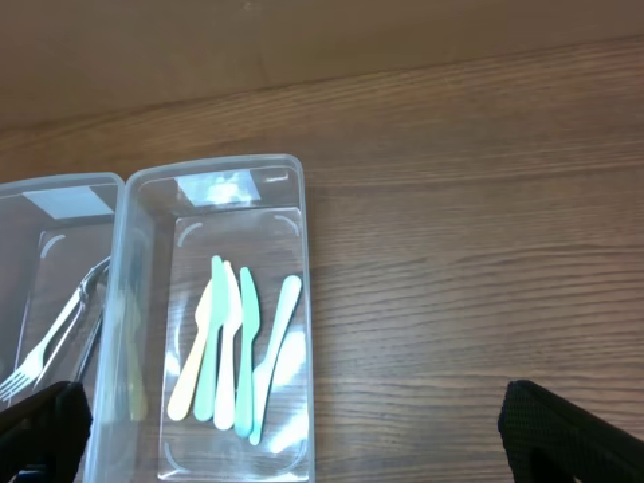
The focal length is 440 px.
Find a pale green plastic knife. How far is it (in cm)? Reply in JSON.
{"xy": [207, 383], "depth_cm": 45.3}
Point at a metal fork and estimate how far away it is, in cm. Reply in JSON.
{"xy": [31, 368], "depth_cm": 49.9}
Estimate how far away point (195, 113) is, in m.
0.600
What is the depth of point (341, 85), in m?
0.575
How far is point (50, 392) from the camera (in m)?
0.084
